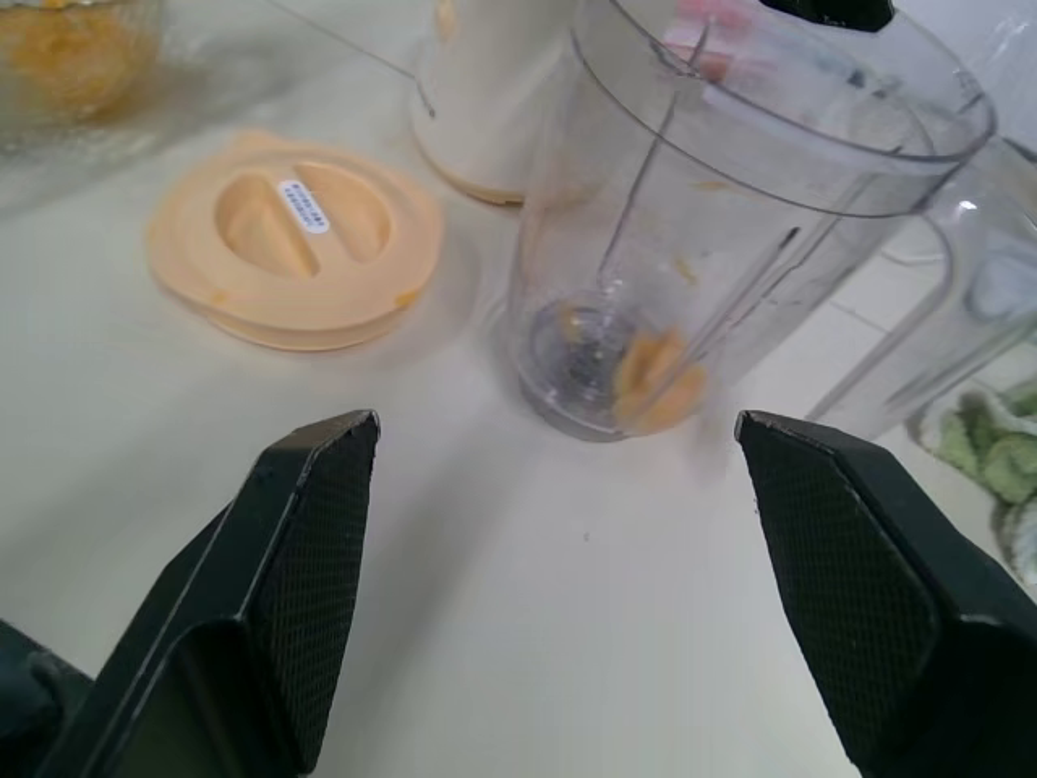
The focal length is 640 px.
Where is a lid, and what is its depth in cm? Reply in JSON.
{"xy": [303, 247], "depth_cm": 28.2}
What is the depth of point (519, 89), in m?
0.32
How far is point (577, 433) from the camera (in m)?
0.29
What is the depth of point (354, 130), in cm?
37.4
